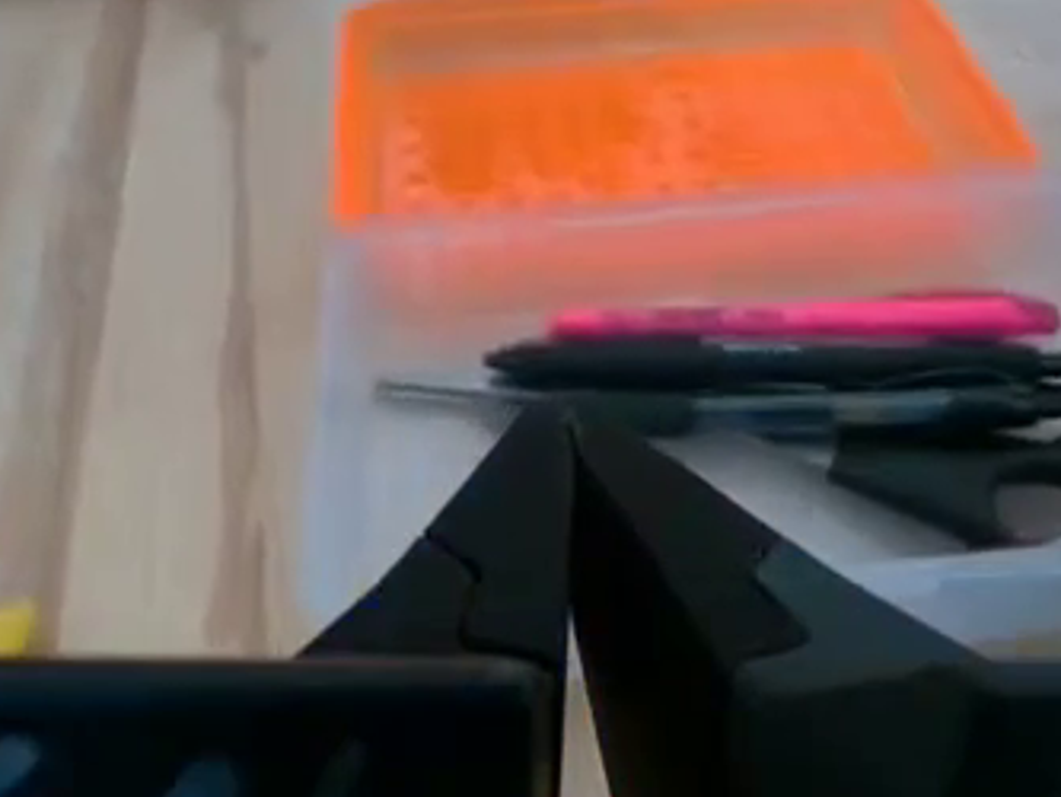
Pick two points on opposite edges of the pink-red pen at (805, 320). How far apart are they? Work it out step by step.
Real span ≈ 13.5 cm
Endpoints: (549, 326), (1055, 315)
Span in the image = √((1055 - 549)² + (326 - 315)²) = 506 px
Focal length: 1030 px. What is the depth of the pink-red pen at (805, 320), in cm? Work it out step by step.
Distance = focal length × real span / span in the image = 1030 × 13.5 / 506 = 27.5 cm
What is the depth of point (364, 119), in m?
0.37
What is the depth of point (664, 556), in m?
0.07
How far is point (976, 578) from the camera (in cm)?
19.0
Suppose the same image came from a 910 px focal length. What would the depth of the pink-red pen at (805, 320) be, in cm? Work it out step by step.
Distance = focal length × real span / span in the image = 910 × 13.5 / 506 = 24.3 cm
